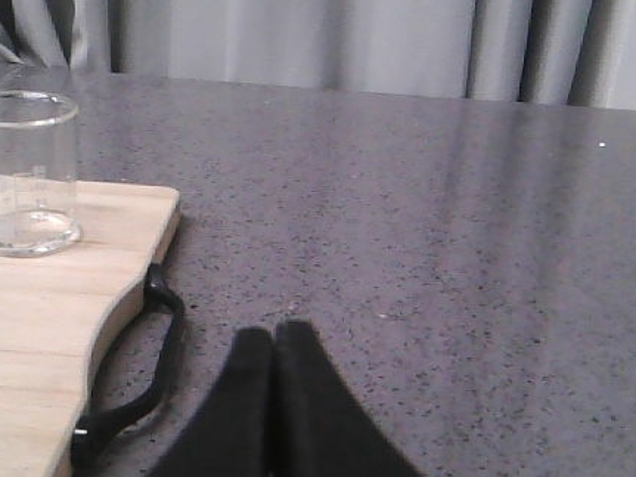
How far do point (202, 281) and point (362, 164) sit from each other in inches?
7.84

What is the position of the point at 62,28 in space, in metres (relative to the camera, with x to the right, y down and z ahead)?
(-0.247, -0.202, 0.677)

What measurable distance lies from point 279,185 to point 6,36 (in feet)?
1.271

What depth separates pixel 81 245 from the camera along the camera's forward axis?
32.3 cm

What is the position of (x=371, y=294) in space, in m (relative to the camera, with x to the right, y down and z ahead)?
(0.025, 0.026, 0.342)

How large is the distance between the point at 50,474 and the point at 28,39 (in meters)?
0.574

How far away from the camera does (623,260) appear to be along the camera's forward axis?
401mm

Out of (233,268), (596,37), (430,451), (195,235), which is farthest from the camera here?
(596,37)

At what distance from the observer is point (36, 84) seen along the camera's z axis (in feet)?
2.052

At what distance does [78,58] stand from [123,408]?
1.726 feet

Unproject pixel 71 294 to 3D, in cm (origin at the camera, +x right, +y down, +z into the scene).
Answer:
(-9.7, 2.2, 28.4)

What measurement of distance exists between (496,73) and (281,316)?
0.456 meters

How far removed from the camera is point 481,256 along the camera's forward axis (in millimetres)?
390

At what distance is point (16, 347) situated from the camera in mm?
251

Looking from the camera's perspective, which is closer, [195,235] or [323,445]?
[323,445]

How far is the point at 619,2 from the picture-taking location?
0.663 m

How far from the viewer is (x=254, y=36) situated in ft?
2.212

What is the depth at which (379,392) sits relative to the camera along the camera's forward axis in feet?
0.914

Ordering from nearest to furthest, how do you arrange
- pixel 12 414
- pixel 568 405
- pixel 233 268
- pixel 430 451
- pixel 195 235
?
pixel 12 414, pixel 430 451, pixel 568 405, pixel 233 268, pixel 195 235

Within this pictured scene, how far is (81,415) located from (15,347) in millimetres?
44

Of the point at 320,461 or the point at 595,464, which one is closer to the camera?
the point at 320,461

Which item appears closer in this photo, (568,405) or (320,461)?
(320,461)

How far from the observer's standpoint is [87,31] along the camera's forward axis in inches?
26.23
